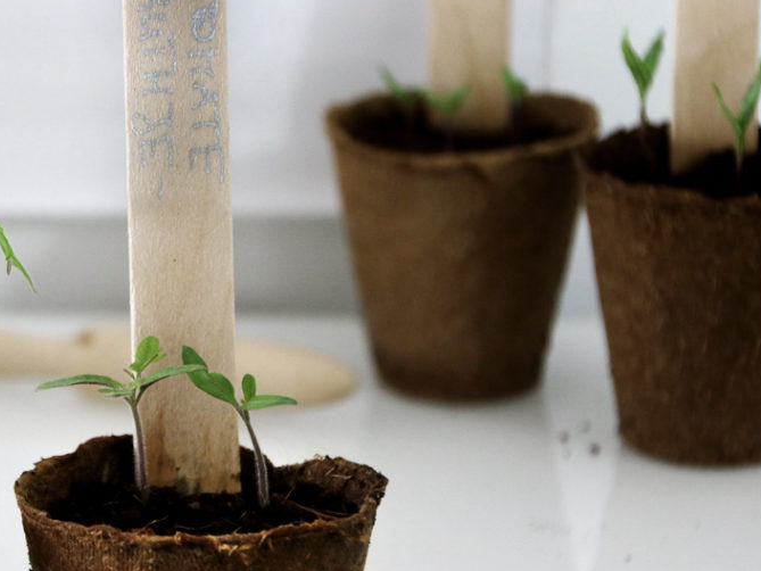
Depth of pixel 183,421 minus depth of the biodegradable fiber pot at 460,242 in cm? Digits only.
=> -16.4
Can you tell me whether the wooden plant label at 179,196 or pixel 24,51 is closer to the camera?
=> wooden plant label at 179,196
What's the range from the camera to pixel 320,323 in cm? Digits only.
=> 60.6
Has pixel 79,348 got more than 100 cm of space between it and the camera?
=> no
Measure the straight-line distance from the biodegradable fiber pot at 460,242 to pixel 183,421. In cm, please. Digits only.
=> 18.1
